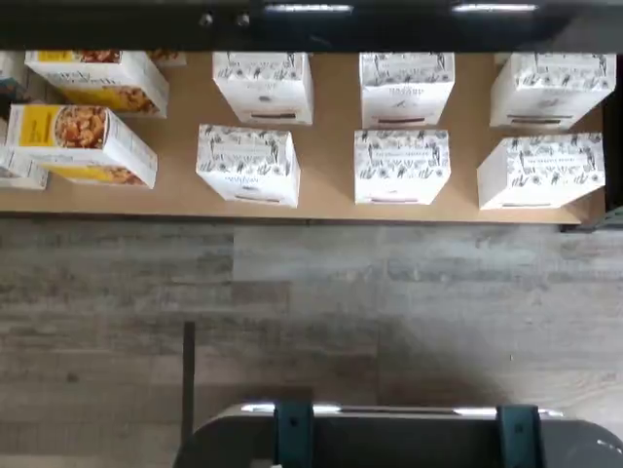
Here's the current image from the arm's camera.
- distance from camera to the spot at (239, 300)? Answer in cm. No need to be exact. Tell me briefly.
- Maybe 100 cm.
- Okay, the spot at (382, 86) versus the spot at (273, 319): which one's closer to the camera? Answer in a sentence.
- The spot at (382, 86) is nearer.
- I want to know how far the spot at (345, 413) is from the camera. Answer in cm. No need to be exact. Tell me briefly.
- About 62 cm from the camera.
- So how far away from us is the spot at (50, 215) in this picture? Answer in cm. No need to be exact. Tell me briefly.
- Approximately 104 cm.
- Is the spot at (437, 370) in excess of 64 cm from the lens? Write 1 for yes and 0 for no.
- 1
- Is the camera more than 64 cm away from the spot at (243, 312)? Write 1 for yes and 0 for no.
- 1
